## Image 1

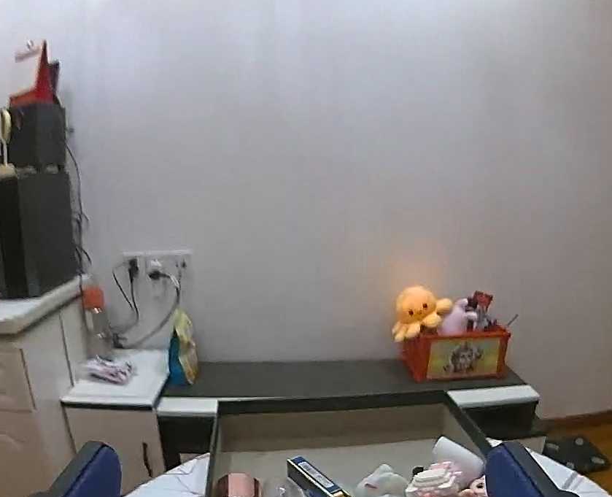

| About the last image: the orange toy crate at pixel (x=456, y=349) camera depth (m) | 1.34 |
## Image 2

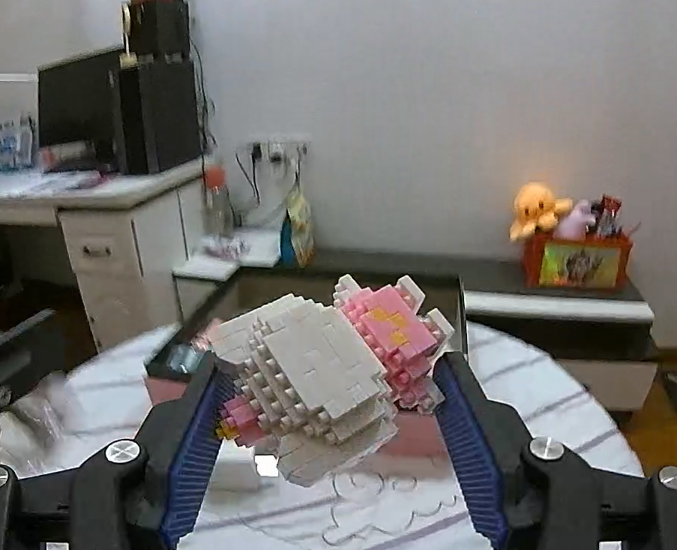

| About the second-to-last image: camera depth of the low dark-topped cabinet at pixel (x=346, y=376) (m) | 1.41 |
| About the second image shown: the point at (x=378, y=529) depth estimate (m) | 0.29 |
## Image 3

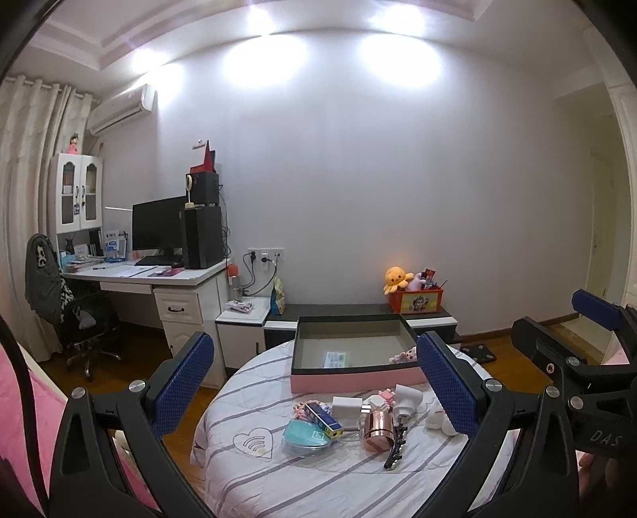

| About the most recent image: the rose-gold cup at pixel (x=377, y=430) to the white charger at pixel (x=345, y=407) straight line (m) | 0.07 |
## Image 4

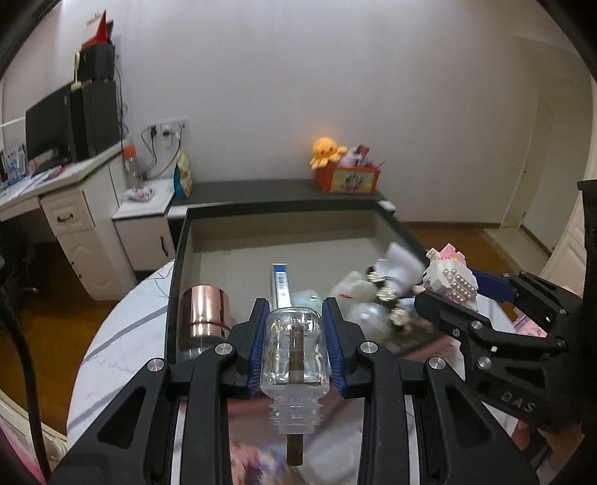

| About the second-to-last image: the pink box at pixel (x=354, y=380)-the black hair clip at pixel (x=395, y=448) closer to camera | black hair clip |
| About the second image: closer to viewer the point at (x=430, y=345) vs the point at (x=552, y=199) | point at (x=430, y=345) |
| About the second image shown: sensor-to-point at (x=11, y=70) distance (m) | 1.71 |
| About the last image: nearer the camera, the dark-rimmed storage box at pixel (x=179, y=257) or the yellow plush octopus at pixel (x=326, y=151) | dark-rimmed storage box |
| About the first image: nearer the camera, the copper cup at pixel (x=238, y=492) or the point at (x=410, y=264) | copper cup at pixel (x=238, y=492) |
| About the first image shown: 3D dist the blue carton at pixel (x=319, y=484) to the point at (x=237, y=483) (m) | 0.07 |
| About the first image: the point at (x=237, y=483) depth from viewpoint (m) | 0.35 |
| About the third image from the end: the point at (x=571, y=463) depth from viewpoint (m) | 0.07 |
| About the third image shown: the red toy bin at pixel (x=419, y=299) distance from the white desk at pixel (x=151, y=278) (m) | 1.59 |
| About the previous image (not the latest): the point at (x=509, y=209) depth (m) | 1.45 |
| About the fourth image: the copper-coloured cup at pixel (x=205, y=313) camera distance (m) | 0.17 |
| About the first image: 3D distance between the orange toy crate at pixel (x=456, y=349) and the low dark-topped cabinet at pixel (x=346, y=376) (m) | 0.36 |
